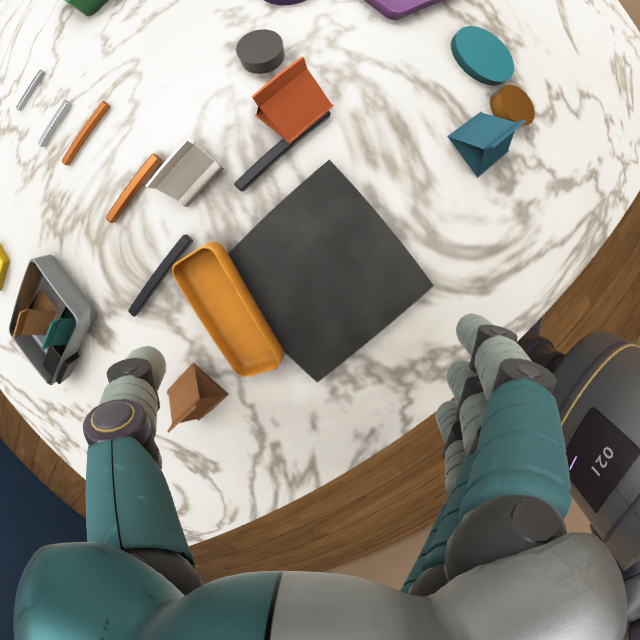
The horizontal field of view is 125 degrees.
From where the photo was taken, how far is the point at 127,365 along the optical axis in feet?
0.52

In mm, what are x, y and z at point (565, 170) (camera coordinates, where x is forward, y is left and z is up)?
(216, -276, 168)

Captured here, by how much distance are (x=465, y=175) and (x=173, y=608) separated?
12.14 inches

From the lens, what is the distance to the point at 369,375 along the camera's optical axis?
0.939ft

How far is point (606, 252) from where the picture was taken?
1.17m

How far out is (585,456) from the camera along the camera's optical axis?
0.32 m

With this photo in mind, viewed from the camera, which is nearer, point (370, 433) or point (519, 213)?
point (519, 213)

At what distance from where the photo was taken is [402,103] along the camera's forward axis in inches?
7.95

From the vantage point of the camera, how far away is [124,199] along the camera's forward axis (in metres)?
0.21

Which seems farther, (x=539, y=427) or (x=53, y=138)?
(x=53, y=138)

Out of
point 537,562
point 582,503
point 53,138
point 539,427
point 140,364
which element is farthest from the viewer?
point 582,503

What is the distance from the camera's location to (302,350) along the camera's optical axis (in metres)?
0.26

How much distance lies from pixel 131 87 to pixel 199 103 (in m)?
0.09

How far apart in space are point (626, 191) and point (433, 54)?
331 mm

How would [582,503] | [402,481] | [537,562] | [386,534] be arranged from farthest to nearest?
[386,534], [402,481], [582,503], [537,562]

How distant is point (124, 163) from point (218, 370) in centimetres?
22.8

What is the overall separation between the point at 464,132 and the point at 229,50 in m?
0.23

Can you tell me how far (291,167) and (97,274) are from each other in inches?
8.79

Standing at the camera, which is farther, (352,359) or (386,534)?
(386,534)

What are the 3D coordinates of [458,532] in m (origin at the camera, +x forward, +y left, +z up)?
(0.049, -0.031, -0.048)

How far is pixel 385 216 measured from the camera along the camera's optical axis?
237 mm

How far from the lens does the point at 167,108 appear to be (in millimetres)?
194

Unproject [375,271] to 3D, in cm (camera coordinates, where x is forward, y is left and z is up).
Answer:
(24.0, -4.6, 4.1)
